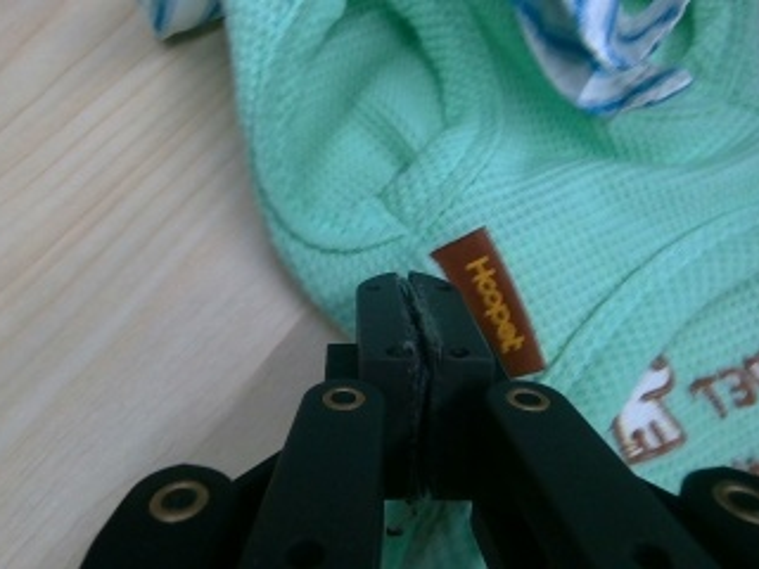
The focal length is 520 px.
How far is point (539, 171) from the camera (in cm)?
11.2
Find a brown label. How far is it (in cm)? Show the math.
Position in the image: (468, 259)
Opposite edges: (457, 239), (528, 373)
Size in the image = √((528 − 457)² + (373 − 239)²) = 152 px
True size ≈ 2.8 cm
Distance = focal length × true size / size in the image = 520 × 2.8 / 152 = 9.6 cm
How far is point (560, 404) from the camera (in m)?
0.07
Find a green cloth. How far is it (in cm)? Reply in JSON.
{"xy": [670, 214], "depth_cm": 11.1}
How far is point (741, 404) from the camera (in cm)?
9.6
